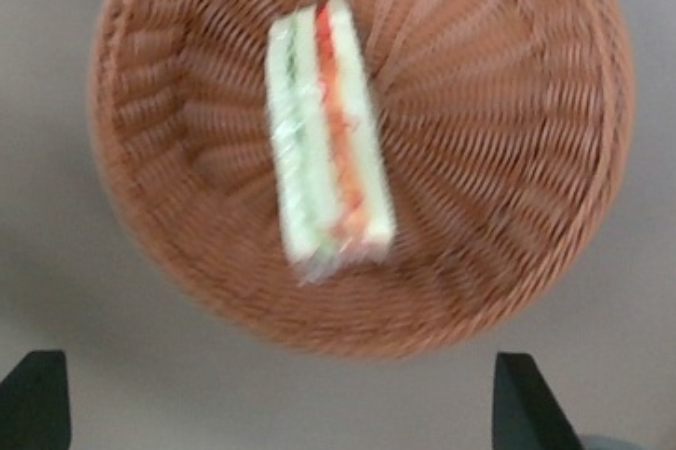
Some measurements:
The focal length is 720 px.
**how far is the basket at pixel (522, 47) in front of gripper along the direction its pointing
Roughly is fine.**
~26 centimetres

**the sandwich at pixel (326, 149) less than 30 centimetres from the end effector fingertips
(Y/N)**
Y

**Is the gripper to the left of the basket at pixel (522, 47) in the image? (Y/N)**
Y

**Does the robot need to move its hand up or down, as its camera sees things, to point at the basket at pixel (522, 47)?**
up

